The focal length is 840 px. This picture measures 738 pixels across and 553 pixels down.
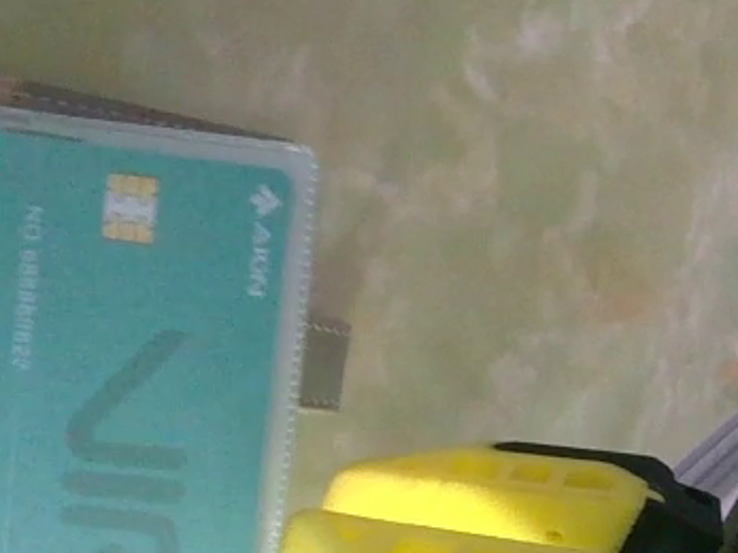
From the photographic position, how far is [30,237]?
5.78 inches

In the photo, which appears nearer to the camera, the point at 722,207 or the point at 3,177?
the point at 3,177

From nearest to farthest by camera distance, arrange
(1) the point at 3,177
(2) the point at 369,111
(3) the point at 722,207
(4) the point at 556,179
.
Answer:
(1) the point at 3,177
(2) the point at 369,111
(4) the point at 556,179
(3) the point at 722,207

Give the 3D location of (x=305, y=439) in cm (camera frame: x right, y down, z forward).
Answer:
(-1.5, 4.0, 20.7)

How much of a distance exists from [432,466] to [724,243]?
0.744 ft

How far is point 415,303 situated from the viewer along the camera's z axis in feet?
0.743

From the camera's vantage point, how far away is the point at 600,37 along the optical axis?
0.876 feet

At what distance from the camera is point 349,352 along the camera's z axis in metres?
0.213

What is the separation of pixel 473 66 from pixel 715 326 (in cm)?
18.1

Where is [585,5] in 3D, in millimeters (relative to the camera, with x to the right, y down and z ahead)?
(68, -85, 259)

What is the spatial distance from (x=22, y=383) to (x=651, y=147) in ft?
0.740

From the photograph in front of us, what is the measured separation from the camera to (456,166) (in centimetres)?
23.0

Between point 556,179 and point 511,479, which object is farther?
point 556,179

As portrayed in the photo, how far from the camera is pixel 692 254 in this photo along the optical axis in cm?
32.3

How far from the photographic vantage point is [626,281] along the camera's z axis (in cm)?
29.3

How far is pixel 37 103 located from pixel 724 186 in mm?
269

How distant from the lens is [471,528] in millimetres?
159
